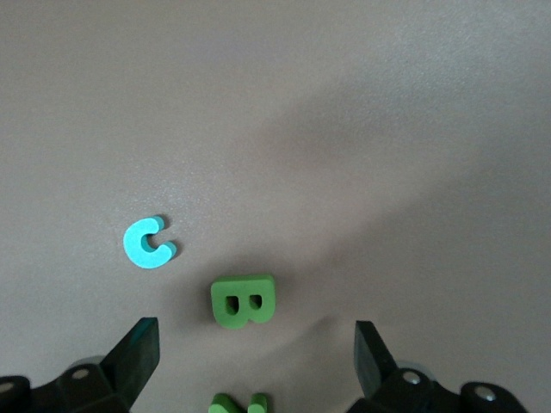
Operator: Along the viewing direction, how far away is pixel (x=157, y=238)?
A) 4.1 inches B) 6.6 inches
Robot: B)
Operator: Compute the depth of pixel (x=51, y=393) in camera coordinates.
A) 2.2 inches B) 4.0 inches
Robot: B)
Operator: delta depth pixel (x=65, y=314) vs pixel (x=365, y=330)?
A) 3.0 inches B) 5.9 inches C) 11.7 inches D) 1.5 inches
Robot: D)
